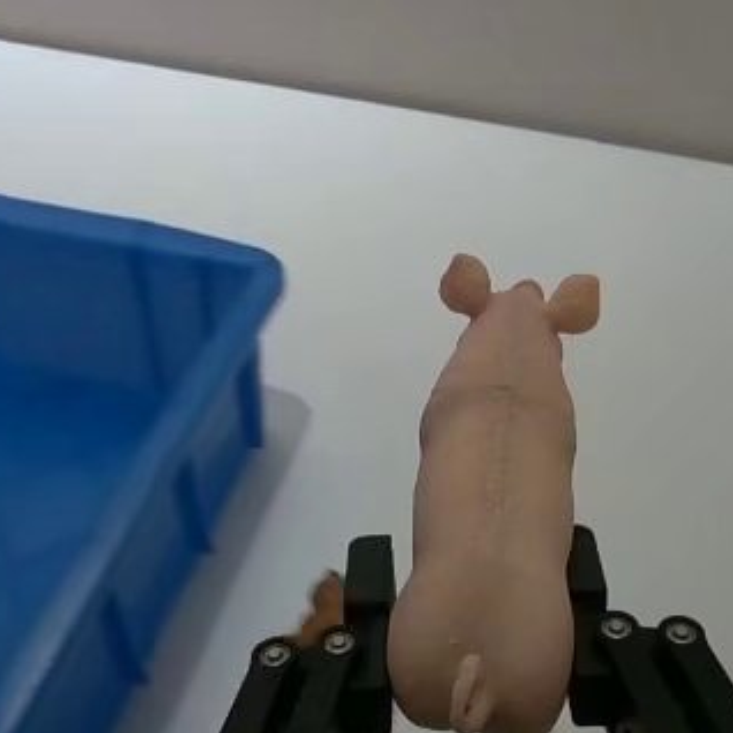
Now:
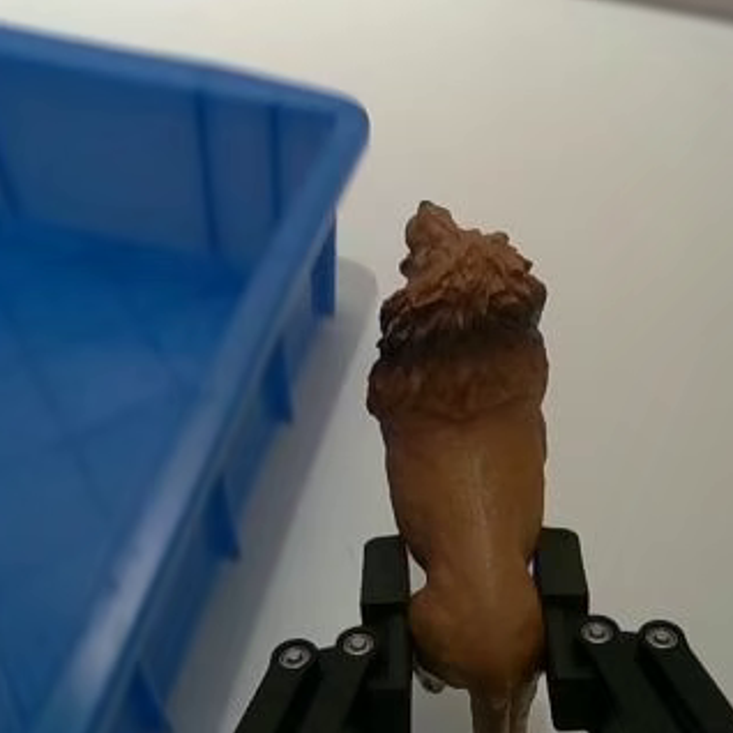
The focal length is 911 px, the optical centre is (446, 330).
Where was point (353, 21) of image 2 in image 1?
[318, 164]
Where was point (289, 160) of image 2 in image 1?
[217, 307]
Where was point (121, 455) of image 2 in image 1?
[49, 584]
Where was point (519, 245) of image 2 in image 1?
hidden
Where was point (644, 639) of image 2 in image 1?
on the gripper
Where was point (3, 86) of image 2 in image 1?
out of view
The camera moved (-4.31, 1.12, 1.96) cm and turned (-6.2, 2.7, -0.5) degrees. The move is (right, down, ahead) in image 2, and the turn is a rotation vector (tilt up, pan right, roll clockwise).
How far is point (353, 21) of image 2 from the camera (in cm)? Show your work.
In image 1: (318, 164)
Lens distortion: small
With the camera's turn undone = (318, 164) rotated by (6.2, -2.7, 0.5) degrees = (272, 57)
Shift in x = 272 − 353 = -81 px
Pixels from centre = 272 − 446 = -174 px
Depth = (focal length × move right − pixels from centre × move ahead) ÷ shift = (911 × (-4.31) − (-174) × 1.96) ÷ (-81) = (-3926.41 − (-341.04)) ÷ (-81) = -3585.37 ÷ (-81) = 44.3 cm
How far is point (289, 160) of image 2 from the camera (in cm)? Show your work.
In image 1: (217, 307)
Lens distortion: small
With the camera's turn undone = (217, 307) rotated by (6.2, -2.7, 0.5) degrees = (169, 204)
Shift in x = 169 − 289 = -120 px
Pixels from centre = 169 − 446 = -277 px
Depth = (focal length × move right − pixels from centre × move ahead) ÷ shift = (911 × (-4.31) − (-277) × 1.96) ÷ (-120) = (-3926.41 − (-542.92)) ÷ (-120) = -3383.49 ÷ (-120) = 28.2 cm
